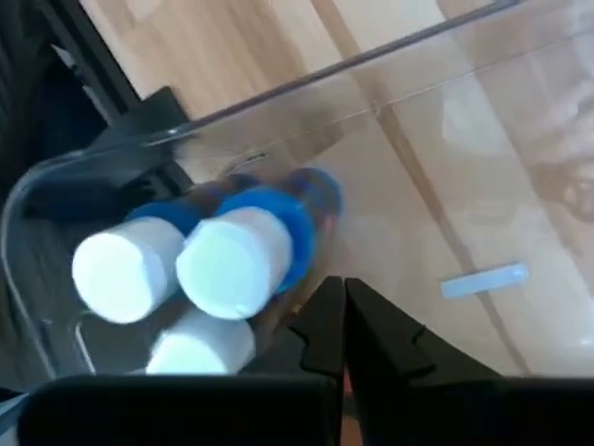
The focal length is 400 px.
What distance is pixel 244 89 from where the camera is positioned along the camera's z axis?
194 mm

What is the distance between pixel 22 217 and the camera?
0.367 ft

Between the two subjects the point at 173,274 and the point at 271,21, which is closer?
the point at 173,274

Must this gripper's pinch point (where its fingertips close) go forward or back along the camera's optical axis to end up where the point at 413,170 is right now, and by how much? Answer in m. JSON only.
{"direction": "forward", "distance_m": 0.075}

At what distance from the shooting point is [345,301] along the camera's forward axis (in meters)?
0.09

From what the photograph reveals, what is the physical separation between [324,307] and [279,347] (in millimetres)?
19

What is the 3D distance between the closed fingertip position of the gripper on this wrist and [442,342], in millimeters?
41

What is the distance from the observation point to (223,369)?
4.30 inches

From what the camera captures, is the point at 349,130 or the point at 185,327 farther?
the point at 349,130

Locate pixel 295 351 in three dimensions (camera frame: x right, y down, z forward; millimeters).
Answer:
(0, 21, 66)

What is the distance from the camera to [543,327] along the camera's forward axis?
0.615 ft

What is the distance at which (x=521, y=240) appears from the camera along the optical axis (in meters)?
0.18

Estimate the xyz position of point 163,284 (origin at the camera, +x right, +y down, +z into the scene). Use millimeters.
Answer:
(-38, 17, 114)

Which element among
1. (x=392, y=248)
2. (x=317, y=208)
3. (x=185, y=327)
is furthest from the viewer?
(x=392, y=248)

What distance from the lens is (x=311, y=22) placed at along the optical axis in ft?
0.59

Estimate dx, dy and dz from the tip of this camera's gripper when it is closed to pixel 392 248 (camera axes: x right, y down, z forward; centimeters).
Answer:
(3.4, -0.6, 8.6)

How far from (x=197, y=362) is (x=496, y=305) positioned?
0.15m

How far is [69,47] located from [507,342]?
267 millimetres

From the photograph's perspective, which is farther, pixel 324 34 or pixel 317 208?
pixel 324 34

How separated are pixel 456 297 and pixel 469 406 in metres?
0.17

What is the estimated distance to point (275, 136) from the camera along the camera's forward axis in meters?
0.20

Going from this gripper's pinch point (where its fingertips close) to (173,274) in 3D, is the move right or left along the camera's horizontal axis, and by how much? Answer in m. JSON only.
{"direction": "left", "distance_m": 0.049}

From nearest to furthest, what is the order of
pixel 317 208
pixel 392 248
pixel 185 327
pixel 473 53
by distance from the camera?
pixel 185 327 < pixel 317 208 < pixel 473 53 < pixel 392 248

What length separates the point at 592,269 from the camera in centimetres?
17.6

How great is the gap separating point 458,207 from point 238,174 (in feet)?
0.34

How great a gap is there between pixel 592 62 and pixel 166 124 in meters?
0.19

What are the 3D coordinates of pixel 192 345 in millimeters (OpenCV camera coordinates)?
(-28, 33, 109)
